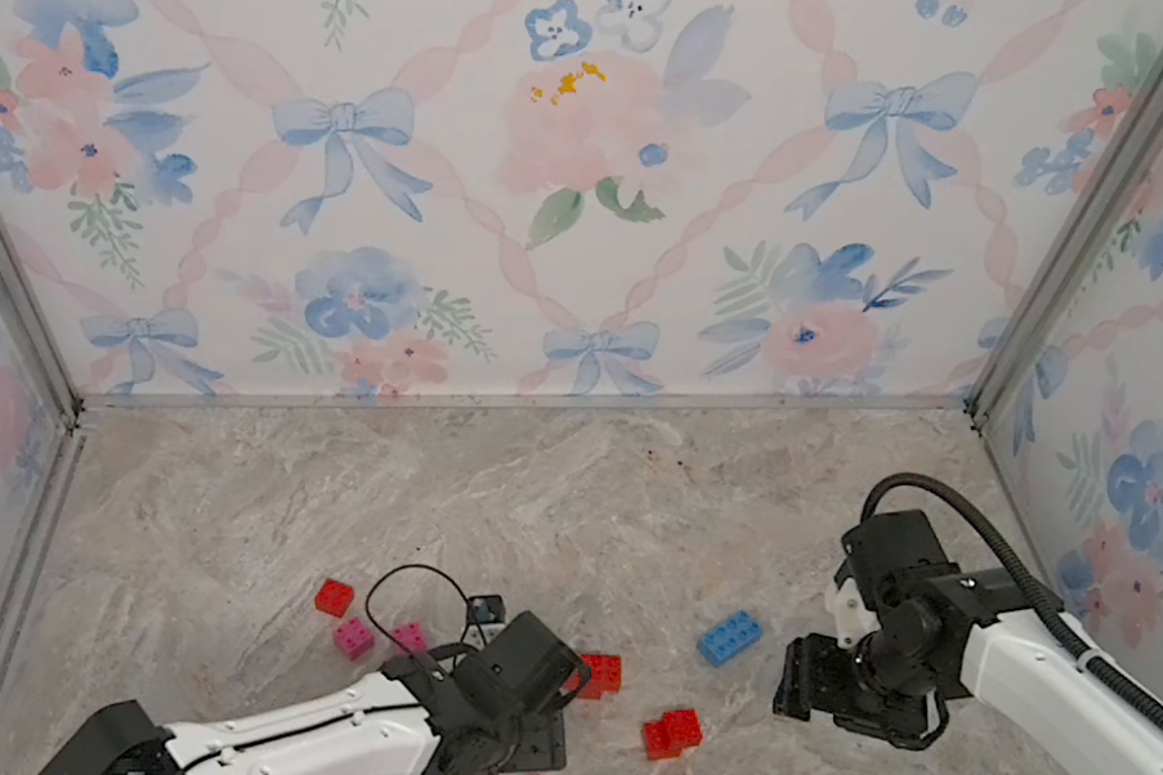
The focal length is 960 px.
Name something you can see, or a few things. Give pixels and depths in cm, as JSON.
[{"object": "blue 2x4 lego brick", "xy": [729, 639], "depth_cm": 99.3}]
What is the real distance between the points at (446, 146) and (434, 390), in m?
0.34
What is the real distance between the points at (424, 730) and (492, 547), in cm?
50.1
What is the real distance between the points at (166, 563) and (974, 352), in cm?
101.6
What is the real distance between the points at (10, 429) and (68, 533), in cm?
16.0
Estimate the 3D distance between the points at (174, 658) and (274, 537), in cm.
17.8
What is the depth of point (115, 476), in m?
1.16
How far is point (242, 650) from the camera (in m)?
1.00
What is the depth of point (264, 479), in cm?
114.8
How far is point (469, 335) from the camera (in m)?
1.19
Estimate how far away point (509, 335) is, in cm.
118.8
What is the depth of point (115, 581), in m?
1.06
